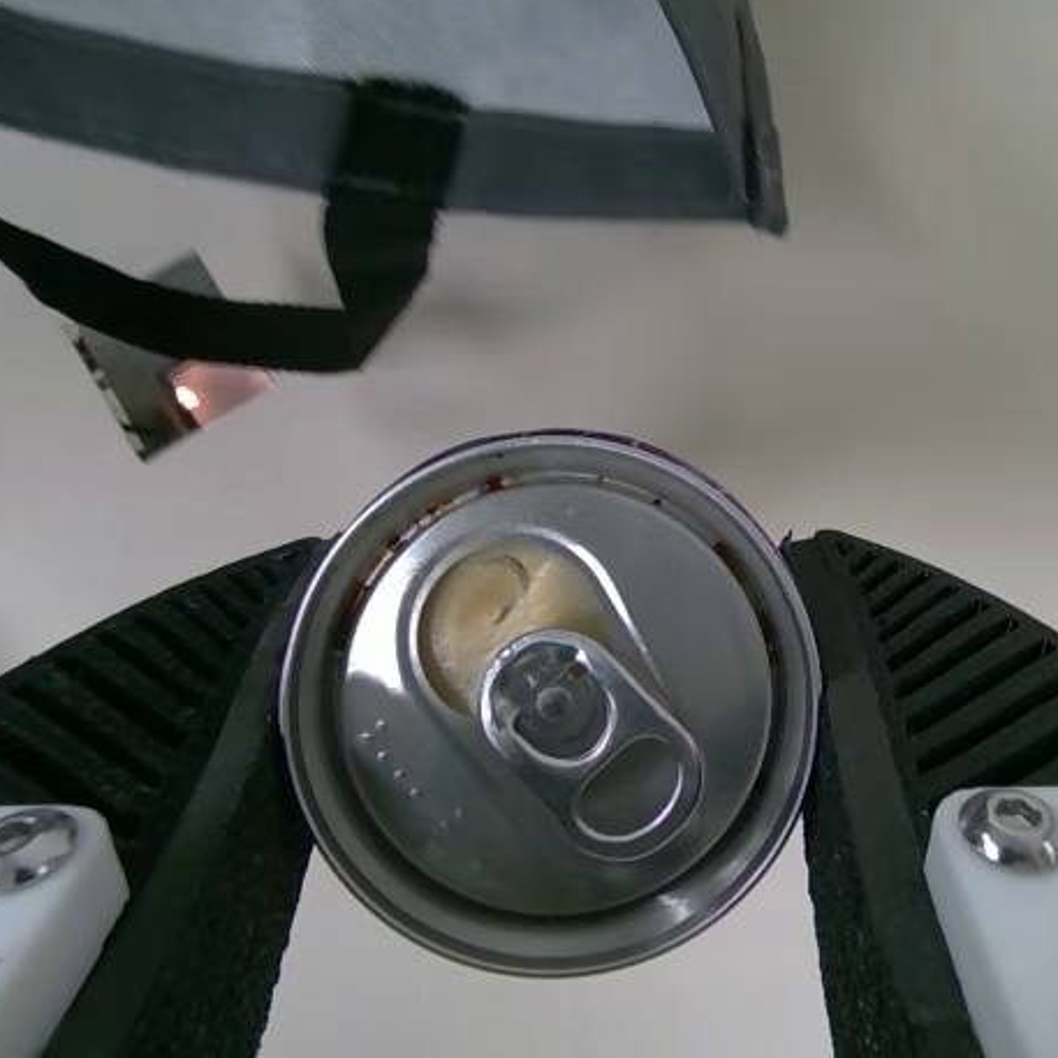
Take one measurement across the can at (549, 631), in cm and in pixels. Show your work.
Real span: about 5.4 cm
Endpoints: (549, 434), (549, 975)
Apparent span = 975 - 434 = 541 px
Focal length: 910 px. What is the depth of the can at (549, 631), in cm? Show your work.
Depth = focal length * real span / apparent span = 910 * 5.4 / 541 = 9.1 cm
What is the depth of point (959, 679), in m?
0.086
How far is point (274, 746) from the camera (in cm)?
8.7
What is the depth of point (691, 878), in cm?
9.1
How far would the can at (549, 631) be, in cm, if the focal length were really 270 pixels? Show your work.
Depth = focal length * real span / apparent span = 270 * 5.4 / 541 = 2.7 cm
